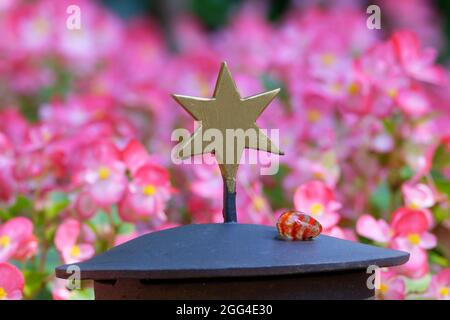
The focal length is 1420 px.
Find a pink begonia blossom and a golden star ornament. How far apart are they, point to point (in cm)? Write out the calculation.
Pink begonia blossom: pixel (403, 237), depth ≈ 68.3 cm
Golden star ornament: pixel (226, 125), depth ≈ 60.9 cm
Difference in the image plane ≈ 10.0 cm
Depth difference = 68.3 − 60.9 = 7.4 cm
Distance = √(difference in the image plane² + depth difference²) = √(10.0² + 7.4²) = 12.4 cm
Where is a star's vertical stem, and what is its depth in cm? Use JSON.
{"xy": [229, 204], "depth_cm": 61.2}
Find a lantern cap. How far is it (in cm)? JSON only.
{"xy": [227, 256], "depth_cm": 55.5}
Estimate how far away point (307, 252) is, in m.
0.563
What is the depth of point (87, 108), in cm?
92.6
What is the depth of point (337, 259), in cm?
55.6
